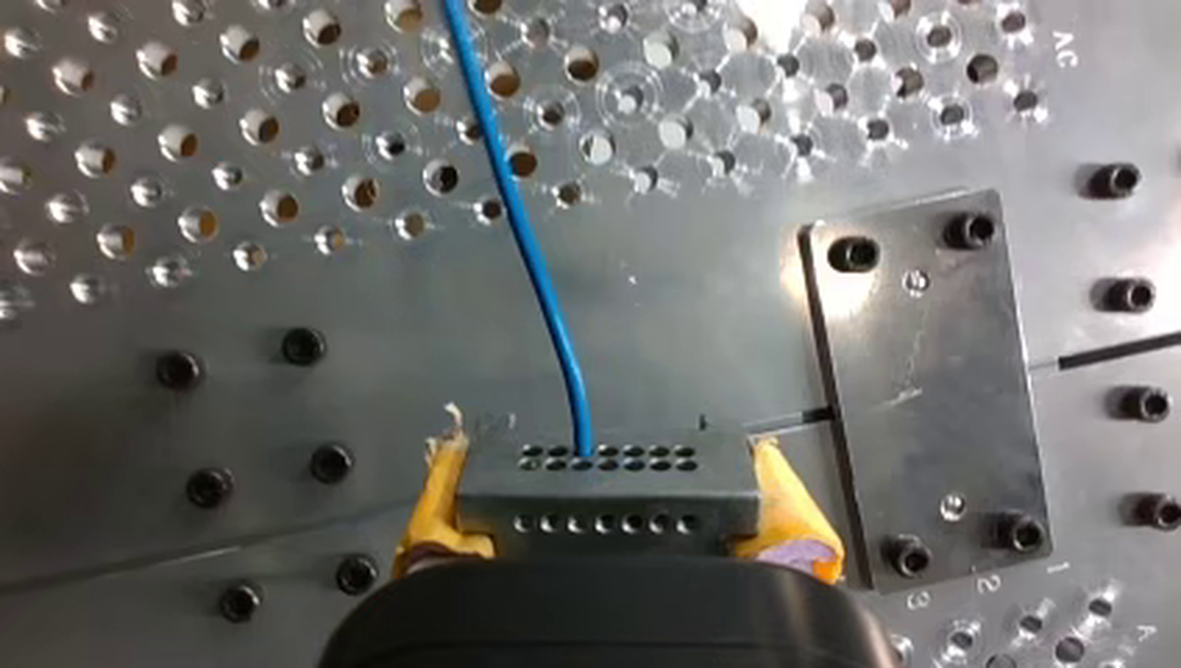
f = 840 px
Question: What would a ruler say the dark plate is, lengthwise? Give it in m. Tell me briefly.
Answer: About 0.099 meters, I think.

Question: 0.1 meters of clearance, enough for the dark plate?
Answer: yes

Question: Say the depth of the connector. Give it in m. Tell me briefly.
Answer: Roughly 0.109 meters.

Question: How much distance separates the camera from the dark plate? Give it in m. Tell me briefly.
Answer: Roughly 0.219 meters from the viewpoint.

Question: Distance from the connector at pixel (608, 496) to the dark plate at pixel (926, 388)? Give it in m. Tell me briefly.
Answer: approx 0.139 meters

